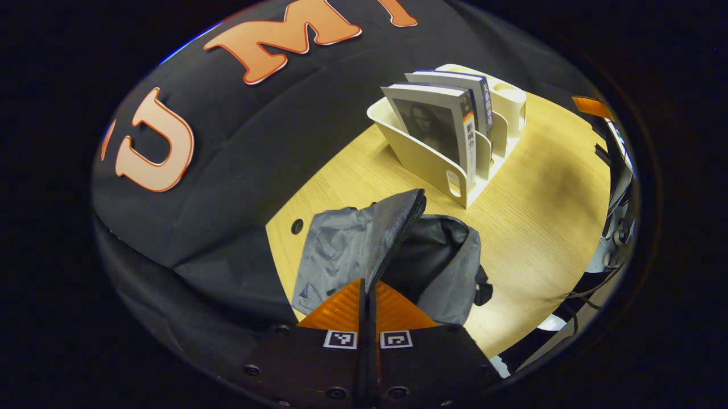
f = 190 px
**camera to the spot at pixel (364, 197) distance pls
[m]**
0.497 metres

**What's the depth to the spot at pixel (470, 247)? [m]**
0.262 metres

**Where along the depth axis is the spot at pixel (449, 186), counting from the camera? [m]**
0.330 metres

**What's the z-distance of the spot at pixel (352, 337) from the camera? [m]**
0.063 metres

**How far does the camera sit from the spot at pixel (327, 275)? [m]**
0.395 metres

